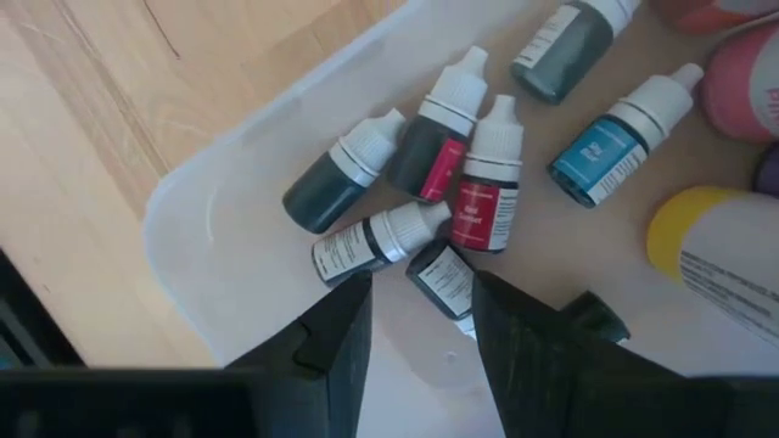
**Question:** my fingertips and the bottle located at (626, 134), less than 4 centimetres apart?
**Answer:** No

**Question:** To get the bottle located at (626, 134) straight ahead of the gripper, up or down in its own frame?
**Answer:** Up

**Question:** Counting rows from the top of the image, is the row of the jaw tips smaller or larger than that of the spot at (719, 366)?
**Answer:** Smaller

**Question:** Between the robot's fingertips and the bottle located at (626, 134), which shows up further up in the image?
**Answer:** The bottle located at (626, 134)

